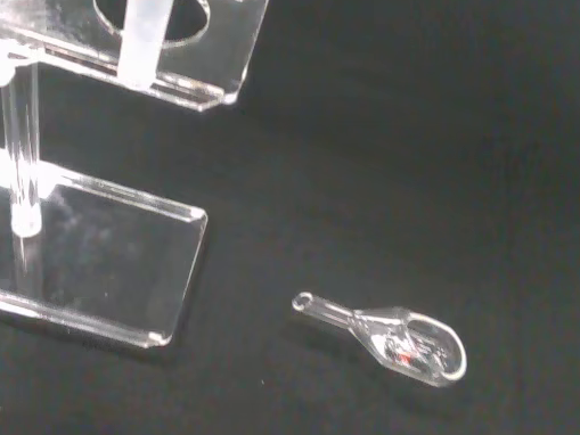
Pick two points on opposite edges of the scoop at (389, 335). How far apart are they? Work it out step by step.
True span ≈ 11.0 cm
Opposite edges: (294, 297), (466, 366)
Span in pixels = √((466 - 294)² + (366 - 297)²) = 185 px
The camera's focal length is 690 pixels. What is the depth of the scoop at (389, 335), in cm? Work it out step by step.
Distance = focal length · true span / span in pixels = 690 · 11.0 / 185 = 41.0 cm
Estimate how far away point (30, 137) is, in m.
0.35
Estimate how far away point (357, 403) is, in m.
0.40
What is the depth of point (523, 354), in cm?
44.9
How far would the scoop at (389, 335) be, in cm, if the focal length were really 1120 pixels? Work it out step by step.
Distance = focal length · true span / span in pixels = 1120 · 11.0 / 185 = 66.6 cm
